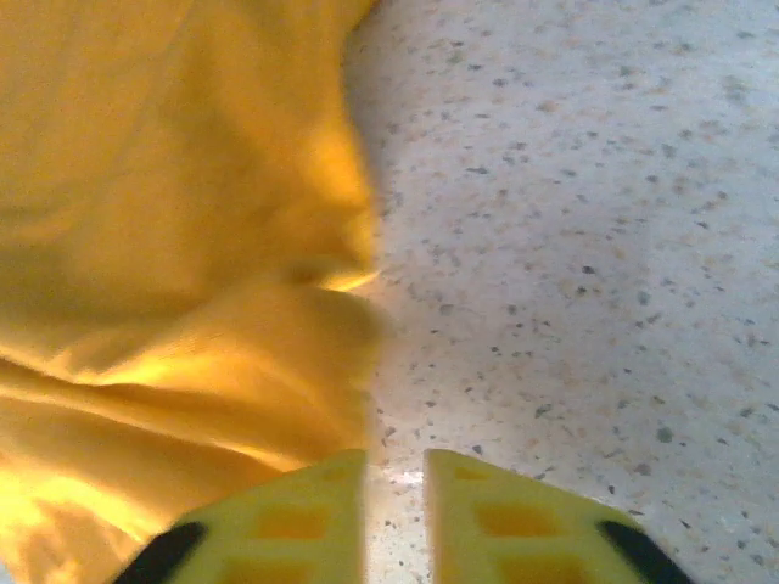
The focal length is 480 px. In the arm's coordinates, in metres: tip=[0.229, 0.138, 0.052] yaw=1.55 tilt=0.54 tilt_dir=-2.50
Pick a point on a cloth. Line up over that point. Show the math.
Cloth: pixel (188, 346)
Spot straight below the gripper: (452, 413)
Offset right in the image ≈ -0.084 m
Offset up in the image ≈ 0.017 m
Image right, in the arm's axes = (cos(yaw), sin(yaw)) = (cos(1.55), sin(1.55)) = (0.021, 1.000)
Image up, in the arm's axes = (-sin(yaw), cos(yaw)) = (-1.000, 0.021)
Move = offset right * image right + offset up * image up = -0.084 * (0.021, 1.000) + 0.017 * (-1.000, 0.021) = (-0.019, -0.084) m
Goal = tip + move = (0.229, 0.138) + (-0.019, -0.084) = (0.210, 0.054) m
Distance to move = sqrt((-0.019)^2 + (-0.084)^2) = 0.086 m
Lined up already (within 0.02 m)? 0.086 >= 0.02, so no
